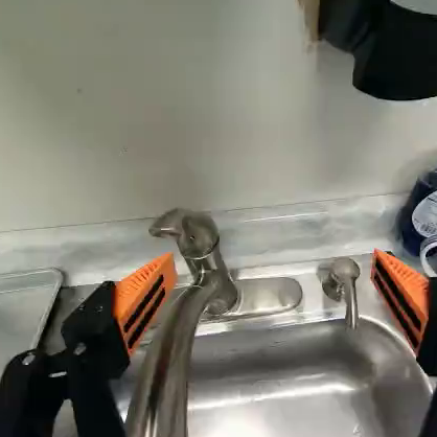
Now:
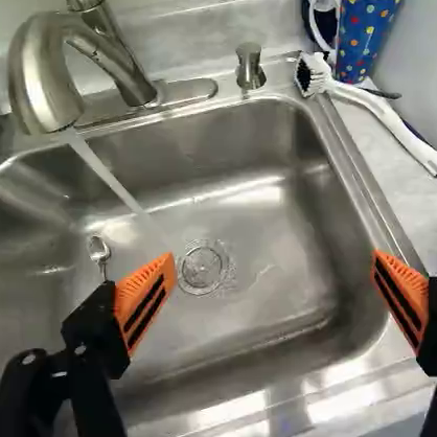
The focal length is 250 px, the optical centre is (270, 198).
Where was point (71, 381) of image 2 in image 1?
on the gripper
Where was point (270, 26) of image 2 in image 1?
[362, 230]
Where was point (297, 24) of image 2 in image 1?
[390, 228]
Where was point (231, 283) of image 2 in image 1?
out of view
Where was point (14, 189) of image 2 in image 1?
hidden
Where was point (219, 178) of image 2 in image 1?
[278, 375]
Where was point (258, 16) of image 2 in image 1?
[353, 223]
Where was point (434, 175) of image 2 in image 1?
out of view
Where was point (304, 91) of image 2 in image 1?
hidden
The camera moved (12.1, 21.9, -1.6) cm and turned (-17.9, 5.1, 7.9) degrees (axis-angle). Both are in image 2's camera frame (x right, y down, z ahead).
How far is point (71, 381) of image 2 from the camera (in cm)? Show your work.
Same point in image 1: it moves with the camera, so can't triangulate
Depth ≈ 9.2 cm
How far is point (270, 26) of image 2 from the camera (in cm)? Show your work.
Same point in image 1: (362, 230)
Lens distortion: small
Corrected for the turn = (362, 230) rotated by (17.9, -5.1, -7.9) degrees = (337, 140)
Parallax in y = 140 - 26 = 114 px
Pixels from centre = 140 - 198 = -58 px
Depth = (focal length × move down - pixels from centre × move ahead) / parallax = (250 × 21.9 - (-58) × (-1.6)) / 114 = (5475 - 92.8) / 114 = 5382.2 / 114 = 47.2 cm
